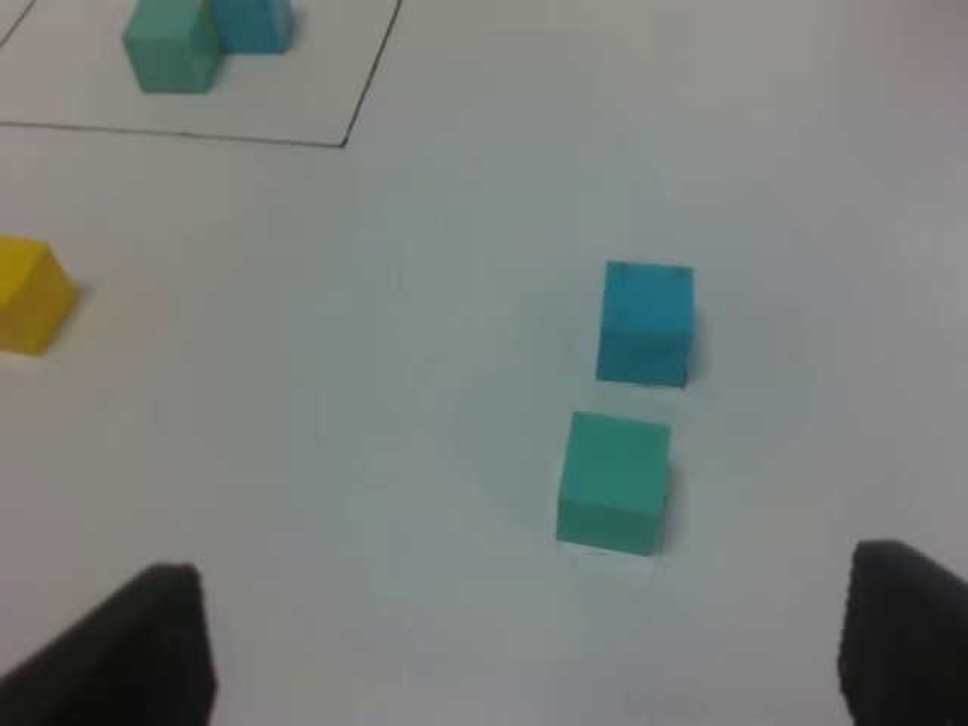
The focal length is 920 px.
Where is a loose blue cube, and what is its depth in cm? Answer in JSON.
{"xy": [648, 319], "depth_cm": 40.5}
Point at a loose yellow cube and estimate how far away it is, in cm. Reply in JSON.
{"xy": [29, 295], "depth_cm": 43.8}
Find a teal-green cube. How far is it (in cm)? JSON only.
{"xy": [614, 481], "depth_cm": 35.9}
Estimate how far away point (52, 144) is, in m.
0.55
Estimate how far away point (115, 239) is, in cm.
49.7
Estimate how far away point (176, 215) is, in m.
0.51
